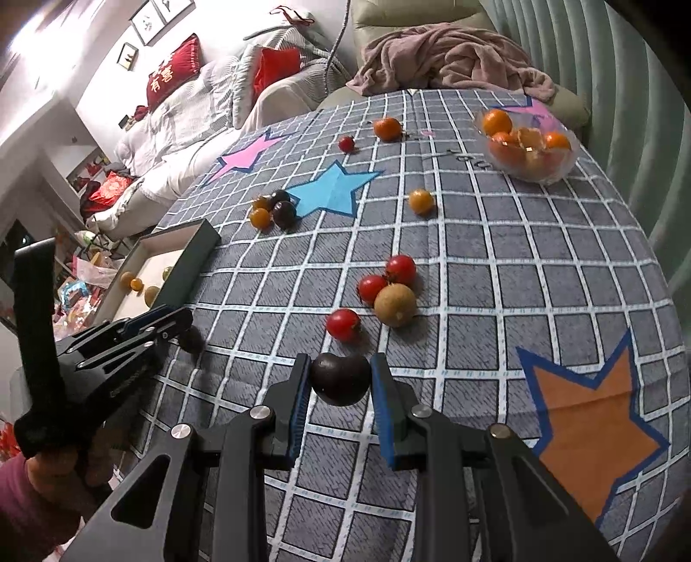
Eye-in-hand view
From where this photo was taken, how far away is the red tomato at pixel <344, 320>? 16.6 cm
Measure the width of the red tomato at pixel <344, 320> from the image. 2.2 cm
